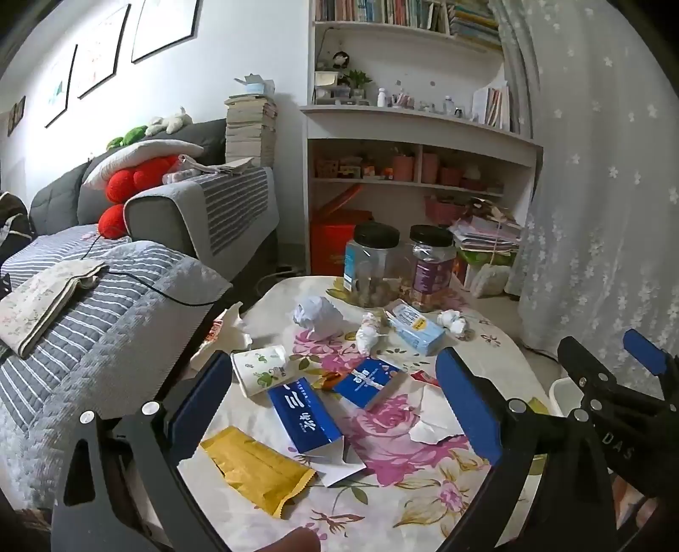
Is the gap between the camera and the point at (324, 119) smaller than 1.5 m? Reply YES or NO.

YES

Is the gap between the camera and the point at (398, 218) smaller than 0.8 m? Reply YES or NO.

NO

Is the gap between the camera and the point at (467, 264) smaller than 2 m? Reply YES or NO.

YES

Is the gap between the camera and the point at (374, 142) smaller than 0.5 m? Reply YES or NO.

NO

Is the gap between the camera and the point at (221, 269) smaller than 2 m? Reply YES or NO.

YES

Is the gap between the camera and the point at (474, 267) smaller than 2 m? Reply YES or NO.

YES

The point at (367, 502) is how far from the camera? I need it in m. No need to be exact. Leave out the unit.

0.21

